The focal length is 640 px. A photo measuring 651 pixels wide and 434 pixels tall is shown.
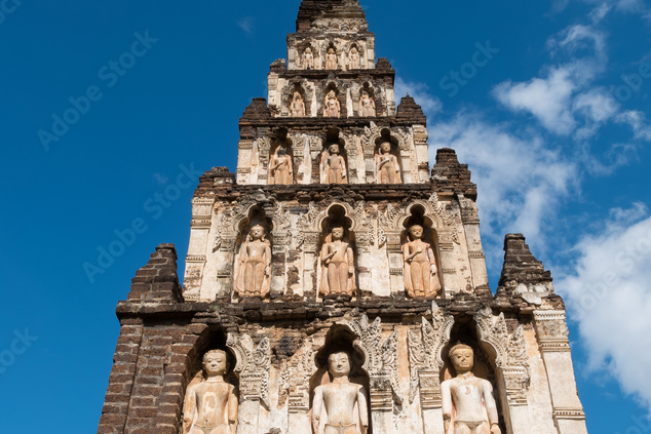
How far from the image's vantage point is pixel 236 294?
11652mm

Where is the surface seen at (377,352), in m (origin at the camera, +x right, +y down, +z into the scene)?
(0.84, 2.20, 10.31)

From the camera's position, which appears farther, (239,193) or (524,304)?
(239,193)

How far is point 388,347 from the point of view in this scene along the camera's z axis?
408 inches

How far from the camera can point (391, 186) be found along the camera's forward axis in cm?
1301

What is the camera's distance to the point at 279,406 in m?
9.93

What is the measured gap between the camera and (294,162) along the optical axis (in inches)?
551

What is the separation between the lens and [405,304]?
10948 millimetres

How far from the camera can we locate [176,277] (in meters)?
11.3

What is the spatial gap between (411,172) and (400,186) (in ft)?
2.57

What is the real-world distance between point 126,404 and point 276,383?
7.47 feet

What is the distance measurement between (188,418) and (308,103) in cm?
827

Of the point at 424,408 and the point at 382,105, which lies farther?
the point at 382,105

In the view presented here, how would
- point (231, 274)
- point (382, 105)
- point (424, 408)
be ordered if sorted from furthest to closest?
point (382, 105), point (231, 274), point (424, 408)

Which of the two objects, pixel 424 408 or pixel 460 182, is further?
pixel 460 182

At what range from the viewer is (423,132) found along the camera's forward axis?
14.4 m

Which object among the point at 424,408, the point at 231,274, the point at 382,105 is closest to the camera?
the point at 424,408

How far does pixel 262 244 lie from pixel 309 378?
3168 millimetres

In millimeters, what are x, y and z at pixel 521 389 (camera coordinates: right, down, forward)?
(3078, 2711, 9806)

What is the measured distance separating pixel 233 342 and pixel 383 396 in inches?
104

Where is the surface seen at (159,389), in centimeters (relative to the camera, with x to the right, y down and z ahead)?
(-257, 268, 1002)

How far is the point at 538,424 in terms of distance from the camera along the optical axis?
951 cm

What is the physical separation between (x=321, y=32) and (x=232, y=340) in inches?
386
